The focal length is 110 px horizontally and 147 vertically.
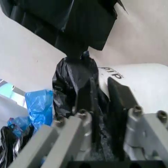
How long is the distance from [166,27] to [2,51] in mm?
657

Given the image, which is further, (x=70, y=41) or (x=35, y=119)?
(x=35, y=119)

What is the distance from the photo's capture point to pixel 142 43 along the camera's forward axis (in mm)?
411

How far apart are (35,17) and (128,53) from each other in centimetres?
34.3

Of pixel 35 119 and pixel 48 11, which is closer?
pixel 48 11

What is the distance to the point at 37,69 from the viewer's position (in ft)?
1.87

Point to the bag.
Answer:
(70,84)

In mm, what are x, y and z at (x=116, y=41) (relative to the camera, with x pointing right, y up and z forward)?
(120, 118, 419)

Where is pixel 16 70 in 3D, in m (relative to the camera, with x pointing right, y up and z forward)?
(-0.348, 0.052, 0.590)

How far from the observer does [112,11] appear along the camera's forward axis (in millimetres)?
311

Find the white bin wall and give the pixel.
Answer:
[151, 87]

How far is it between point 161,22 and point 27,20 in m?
0.40

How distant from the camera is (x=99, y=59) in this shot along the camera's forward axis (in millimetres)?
488

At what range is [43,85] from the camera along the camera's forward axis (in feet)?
2.18

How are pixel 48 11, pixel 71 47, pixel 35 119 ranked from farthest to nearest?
pixel 35 119 > pixel 71 47 > pixel 48 11

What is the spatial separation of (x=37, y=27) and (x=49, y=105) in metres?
0.43

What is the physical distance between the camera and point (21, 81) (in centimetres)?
65.6

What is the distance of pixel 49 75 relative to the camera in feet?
1.95

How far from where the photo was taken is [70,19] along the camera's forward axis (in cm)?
30.1
